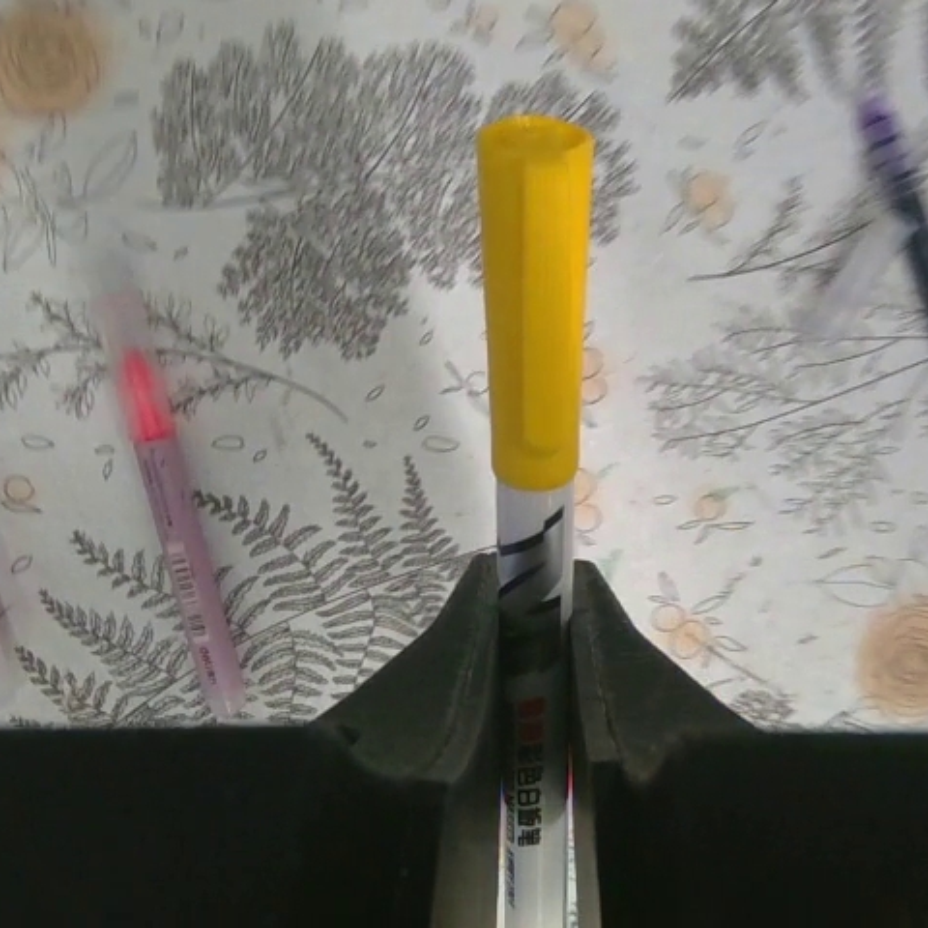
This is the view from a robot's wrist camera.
- For someone standing across from the camera and looking straight back at it, is the lilac pen seen at [878, 124] to the left or right of the yellow cap seen at [536, 149]?
= left
- If a person described the translucent pink pen seen at [138, 377] as being to the left of the lilac pen seen at [878, 124] here, did they make an error?
= no
- After turning the picture upside down, would the translucent pink pen seen at [138, 377] end up nearer the bottom edge than the lilac pen seen at [878, 124]?
= no
- Of the yellow cap seen at [536, 149] and the translucent pink pen seen at [138, 377], how many sit further left in the photo than the translucent pink pen seen at [138, 377]: none or one?
= none
- Which of the lilac pen seen at [878, 124] or the yellow cap seen at [536, 149] would a ball rolled straight from the camera at constant speed hit first, if aimed at each in turn?
= the yellow cap
- If someone wrongly assumed the yellow cap seen at [536, 149] and the lilac pen seen at [878, 124] were equally far from the camera, would they overestimate or underestimate how big the yellow cap seen at [536, 149] is compared with the lilac pen seen at [878, 124]?
= overestimate
